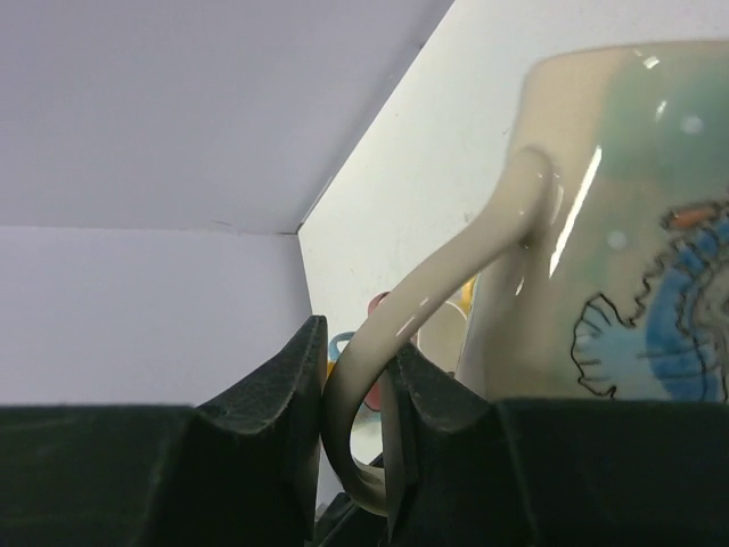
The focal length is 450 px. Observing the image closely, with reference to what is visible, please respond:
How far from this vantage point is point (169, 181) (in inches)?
30.21

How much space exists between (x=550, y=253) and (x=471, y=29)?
48.0 centimetres

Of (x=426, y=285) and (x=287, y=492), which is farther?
(x=426, y=285)

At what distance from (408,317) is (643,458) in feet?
0.25

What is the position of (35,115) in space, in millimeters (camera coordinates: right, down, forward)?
(-426, -204, 579)

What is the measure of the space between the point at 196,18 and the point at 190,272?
1.640ft

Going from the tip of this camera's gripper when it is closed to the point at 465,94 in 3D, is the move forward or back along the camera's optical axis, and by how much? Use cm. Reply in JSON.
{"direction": "forward", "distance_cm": 37.5}

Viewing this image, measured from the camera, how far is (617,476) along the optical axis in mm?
31

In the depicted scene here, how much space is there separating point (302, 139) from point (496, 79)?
1.175ft

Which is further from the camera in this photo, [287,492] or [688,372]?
[688,372]

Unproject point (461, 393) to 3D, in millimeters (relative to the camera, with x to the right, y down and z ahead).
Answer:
(19, 23, 84)

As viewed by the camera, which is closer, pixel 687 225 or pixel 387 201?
pixel 687 225

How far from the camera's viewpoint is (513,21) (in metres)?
0.46

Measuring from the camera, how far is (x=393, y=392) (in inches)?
3.90

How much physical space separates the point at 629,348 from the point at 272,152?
70.6 cm

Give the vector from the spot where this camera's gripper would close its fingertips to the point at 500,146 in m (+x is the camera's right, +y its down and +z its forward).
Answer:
(0.150, -0.153, 0.327)

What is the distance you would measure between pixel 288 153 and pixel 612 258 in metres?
0.70

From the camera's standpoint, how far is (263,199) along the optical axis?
88.3cm

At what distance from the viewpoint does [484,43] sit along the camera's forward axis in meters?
0.50

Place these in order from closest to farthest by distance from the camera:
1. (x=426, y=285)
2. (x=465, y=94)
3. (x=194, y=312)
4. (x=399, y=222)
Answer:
(x=426, y=285)
(x=465, y=94)
(x=399, y=222)
(x=194, y=312)

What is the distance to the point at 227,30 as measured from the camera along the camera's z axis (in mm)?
533

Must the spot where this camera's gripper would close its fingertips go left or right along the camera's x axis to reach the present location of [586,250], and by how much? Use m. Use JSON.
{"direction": "right", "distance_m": 0.068}

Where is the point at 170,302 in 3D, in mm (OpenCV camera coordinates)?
(-362, 57, 843)

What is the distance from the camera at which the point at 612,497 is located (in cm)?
3.0

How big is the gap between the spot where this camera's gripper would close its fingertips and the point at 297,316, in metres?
0.82

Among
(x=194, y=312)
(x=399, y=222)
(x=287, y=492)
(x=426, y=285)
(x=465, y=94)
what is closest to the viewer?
(x=287, y=492)

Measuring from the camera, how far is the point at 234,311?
0.89 m
